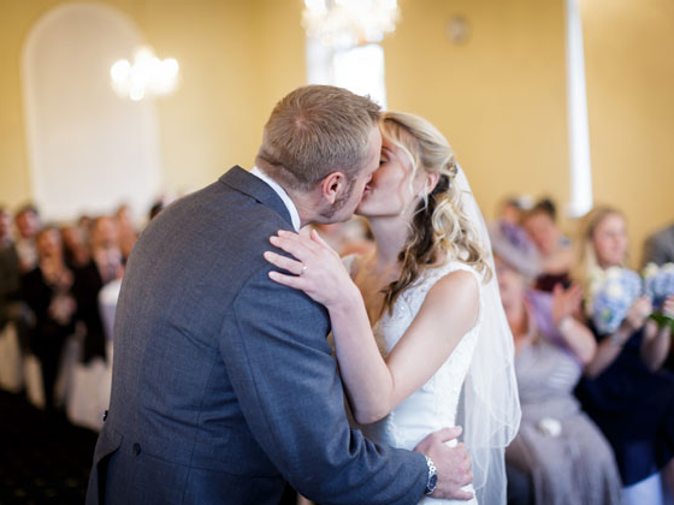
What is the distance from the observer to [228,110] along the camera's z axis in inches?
495

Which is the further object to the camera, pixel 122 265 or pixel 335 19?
pixel 335 19

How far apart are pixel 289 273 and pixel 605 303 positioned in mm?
2126

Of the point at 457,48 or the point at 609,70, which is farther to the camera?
the point at 457,48

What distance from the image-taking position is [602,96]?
7.01 m

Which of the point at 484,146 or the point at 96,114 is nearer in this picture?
the point at 484,146

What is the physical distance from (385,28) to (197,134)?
4731mm

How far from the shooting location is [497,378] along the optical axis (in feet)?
7.40

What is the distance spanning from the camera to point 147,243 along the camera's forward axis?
1600 millimetres

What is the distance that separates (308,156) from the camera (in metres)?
1.51

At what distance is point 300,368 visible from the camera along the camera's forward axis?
1.44 meters

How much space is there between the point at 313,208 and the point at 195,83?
440 inches

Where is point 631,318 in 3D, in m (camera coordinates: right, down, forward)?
(1.32, 0.30, 3.20)

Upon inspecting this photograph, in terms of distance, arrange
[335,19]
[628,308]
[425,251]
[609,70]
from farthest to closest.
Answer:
[335,19] > [609,70] > [628,308] > [425,251]

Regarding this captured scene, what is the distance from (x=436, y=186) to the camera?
7.07 ft

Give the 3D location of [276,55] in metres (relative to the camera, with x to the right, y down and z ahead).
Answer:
(-1.06, -3.44, 12.47)

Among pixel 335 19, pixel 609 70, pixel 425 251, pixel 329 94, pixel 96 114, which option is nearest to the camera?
pixel 329 94

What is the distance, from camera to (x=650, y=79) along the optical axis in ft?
21.5

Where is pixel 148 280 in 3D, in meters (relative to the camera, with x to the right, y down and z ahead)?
(-0.41, 0.06, 1.54)

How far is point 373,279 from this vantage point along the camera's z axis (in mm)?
2257

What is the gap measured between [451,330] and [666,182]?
5458 mm

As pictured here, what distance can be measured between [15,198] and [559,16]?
773 centimetres

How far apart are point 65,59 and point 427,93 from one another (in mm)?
5633
